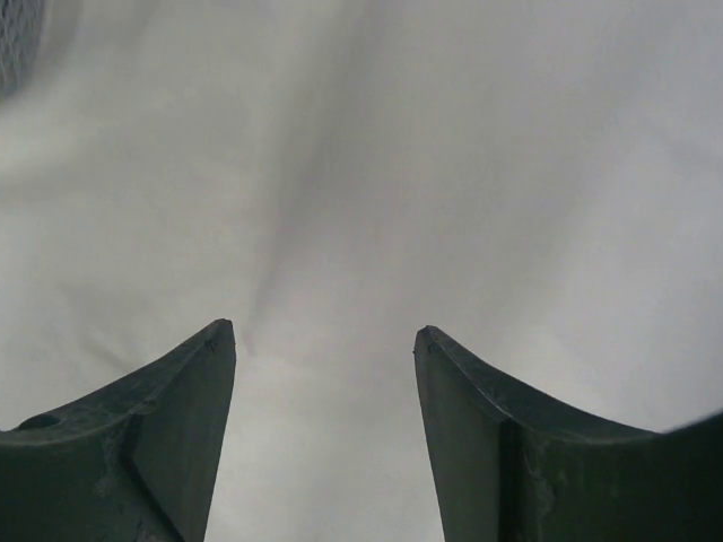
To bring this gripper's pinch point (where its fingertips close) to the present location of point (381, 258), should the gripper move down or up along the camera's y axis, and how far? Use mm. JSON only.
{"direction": "up", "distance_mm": 26}

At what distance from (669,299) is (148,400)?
261 mm

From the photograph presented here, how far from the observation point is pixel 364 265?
23.4 centimetres

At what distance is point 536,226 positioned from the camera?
0.783ft

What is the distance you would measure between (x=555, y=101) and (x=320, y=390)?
0.578ft

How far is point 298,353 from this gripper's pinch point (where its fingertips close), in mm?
98

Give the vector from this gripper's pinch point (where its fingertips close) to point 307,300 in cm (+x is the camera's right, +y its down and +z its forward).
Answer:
(-1.4, -0.5, 8.7)

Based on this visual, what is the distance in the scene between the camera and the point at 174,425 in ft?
0.294

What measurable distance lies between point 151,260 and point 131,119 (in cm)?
6.3

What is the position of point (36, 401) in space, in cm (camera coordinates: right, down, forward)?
(-16.4, 6.6, 23.4)

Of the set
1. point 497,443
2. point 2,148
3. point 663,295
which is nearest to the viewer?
point 497,443

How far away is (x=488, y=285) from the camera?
244 millimetres

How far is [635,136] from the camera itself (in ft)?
0.763

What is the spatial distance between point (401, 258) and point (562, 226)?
0.079m

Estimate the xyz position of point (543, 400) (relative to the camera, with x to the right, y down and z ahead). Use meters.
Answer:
(0.033, 0.024, 0.090)

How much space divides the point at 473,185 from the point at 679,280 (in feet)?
0.395

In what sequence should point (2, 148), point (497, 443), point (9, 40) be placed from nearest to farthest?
point (497, 443) < point (9, 40) < point (2, 148)

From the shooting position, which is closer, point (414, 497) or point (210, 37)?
point (210, 37)

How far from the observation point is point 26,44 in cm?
18.6

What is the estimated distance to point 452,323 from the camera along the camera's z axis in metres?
0.247

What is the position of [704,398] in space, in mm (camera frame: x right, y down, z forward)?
(188, 70, 277)

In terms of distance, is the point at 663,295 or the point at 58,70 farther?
the point at 663,295

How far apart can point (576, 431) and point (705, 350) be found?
25.3cm

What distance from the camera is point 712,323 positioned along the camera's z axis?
0.264 m

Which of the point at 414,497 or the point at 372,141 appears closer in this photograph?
the point at 372,141

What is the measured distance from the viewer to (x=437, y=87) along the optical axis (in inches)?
8.50

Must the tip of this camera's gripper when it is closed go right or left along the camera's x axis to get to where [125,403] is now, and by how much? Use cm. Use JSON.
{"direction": "left", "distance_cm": 2.9}
